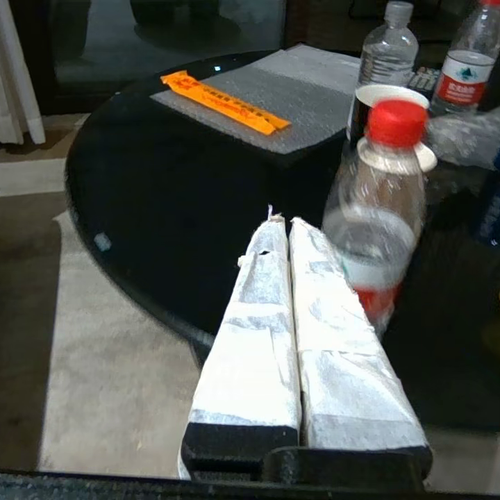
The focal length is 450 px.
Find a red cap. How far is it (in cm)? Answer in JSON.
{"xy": [398, 117], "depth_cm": 25.4}
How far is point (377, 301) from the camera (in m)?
0.321
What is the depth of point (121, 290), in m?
0.446
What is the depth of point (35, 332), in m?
0.933
